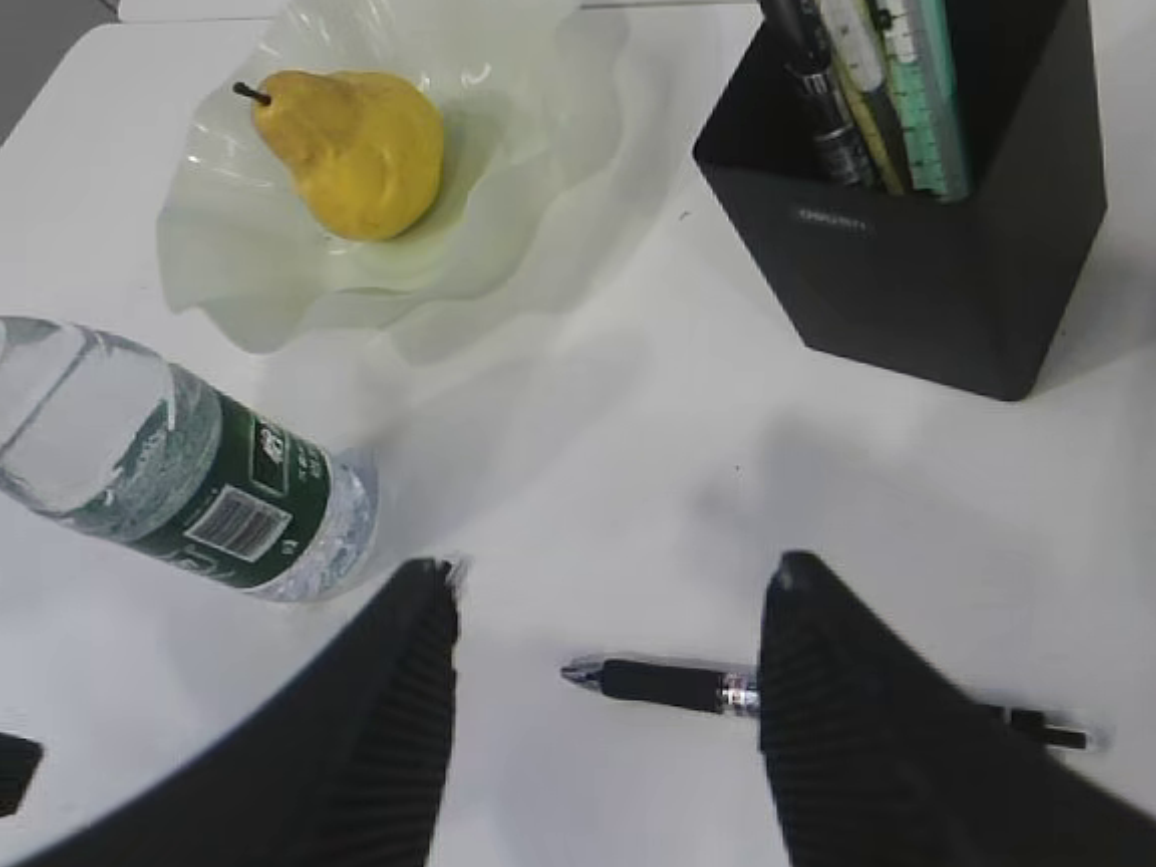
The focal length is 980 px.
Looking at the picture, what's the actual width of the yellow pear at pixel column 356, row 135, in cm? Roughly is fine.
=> 6 centimeters.
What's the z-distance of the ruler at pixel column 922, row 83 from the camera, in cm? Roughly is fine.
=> 26 centimeters.
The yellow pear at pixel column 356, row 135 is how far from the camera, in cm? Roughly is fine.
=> 41 centimeters.
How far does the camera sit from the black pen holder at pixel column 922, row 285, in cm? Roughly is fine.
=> 25 centimeters.
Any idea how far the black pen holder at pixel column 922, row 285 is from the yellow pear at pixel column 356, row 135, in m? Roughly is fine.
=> 0.26 meters.
